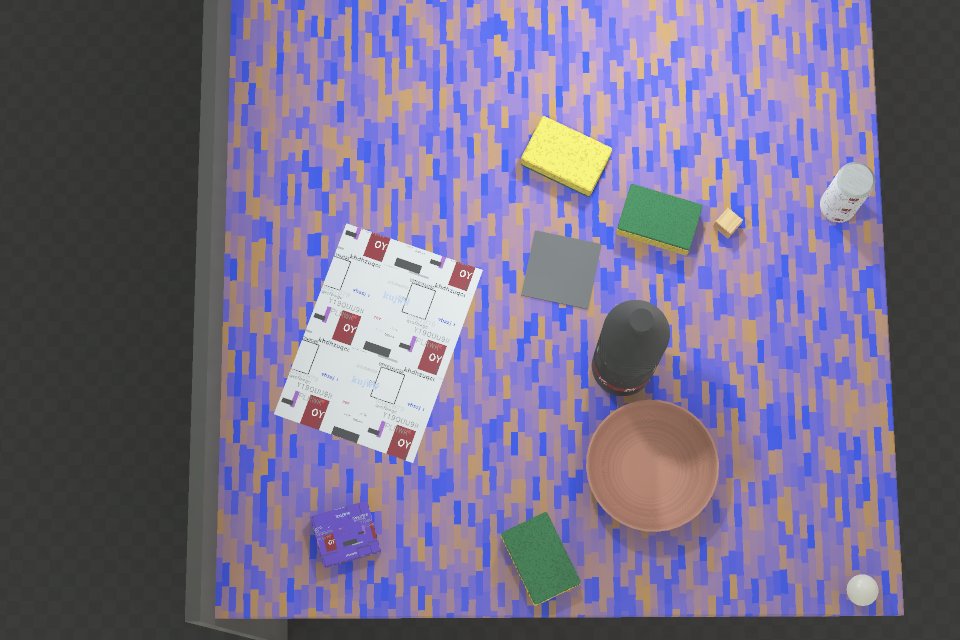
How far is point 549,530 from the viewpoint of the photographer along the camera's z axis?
7.950ft

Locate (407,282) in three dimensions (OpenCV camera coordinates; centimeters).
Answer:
(-10.5, -5.4, 252.9)

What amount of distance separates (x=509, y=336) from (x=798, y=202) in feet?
1.528

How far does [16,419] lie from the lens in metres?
3.412

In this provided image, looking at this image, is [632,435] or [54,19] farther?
[54,19]

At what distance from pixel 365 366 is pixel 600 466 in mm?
363

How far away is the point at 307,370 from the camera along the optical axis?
2502 millimetres

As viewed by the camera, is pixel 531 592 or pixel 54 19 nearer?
pixel 531 592

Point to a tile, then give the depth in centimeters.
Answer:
(561, 269), 253.0 centimeters

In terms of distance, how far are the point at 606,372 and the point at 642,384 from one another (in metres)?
0.078

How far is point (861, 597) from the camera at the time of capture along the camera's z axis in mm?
2394

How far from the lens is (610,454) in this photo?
246.5 cm

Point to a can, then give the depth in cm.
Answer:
[847, 192], 241.7 cm

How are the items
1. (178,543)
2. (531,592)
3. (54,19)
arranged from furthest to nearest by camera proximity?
(54,19) > (178,543) > (531,592)

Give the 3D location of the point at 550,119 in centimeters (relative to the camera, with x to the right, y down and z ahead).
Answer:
(10.2, -29.1, 254.5)

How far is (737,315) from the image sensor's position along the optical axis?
2518 mm

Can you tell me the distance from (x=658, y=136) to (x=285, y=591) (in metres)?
0.848

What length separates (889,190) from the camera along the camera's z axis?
11.502ft

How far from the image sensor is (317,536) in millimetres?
2425
